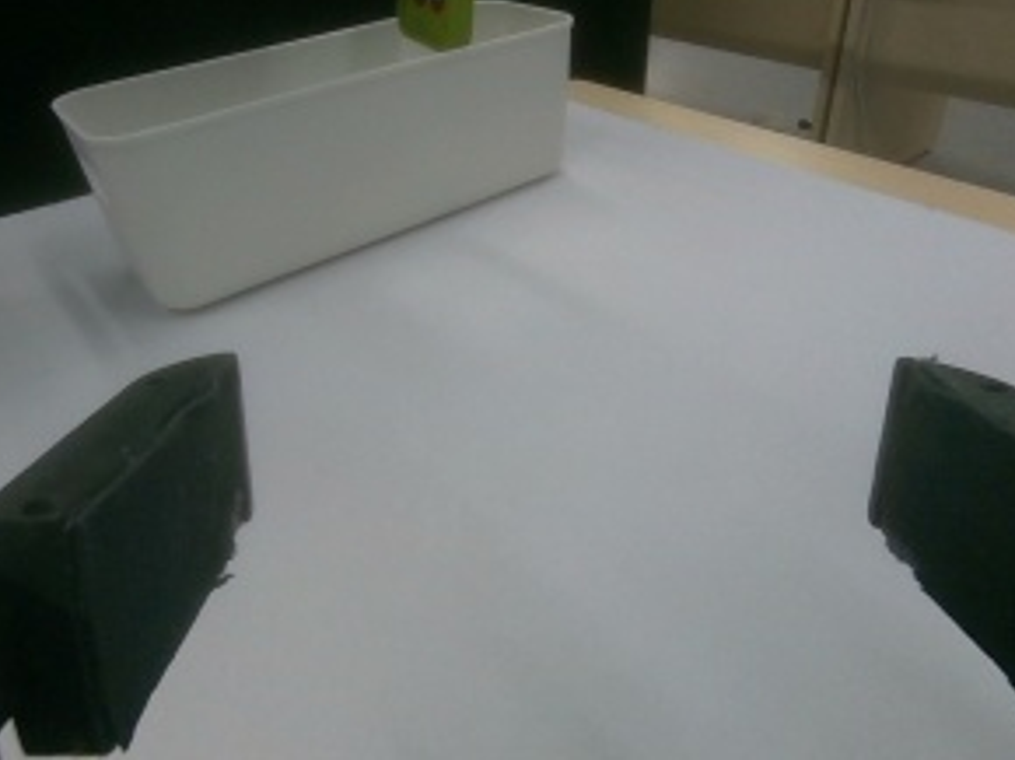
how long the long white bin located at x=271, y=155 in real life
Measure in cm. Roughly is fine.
It measures roughly 26cm.

